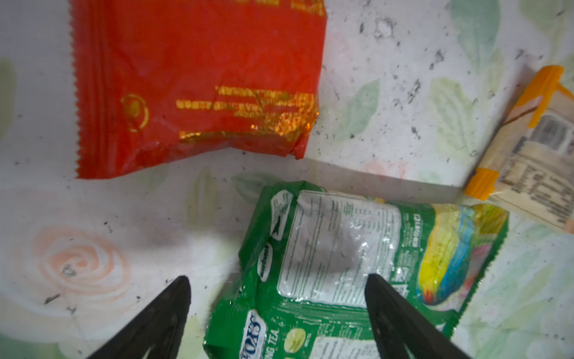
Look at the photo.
**Question:** What offset, measured in the gripper's frame, separates the fingertips from the green packet at (321, 237)? (Unit: cm)
**Answer:** The green packet at (321, 237) is 2.1 cm to the right, 1.8 cm up and 1.3 cm forward.

**Question:** Left or right of the claw is the red packet at (198, 75)?
**Answer:** The answer is left.

**Question:** How far does the hand need to go straight ahead to be even with the red packet at (198, 75)? (Unit: cm)
**Answer:** The red packet at (198, 75) is 1.6 cm ahead.

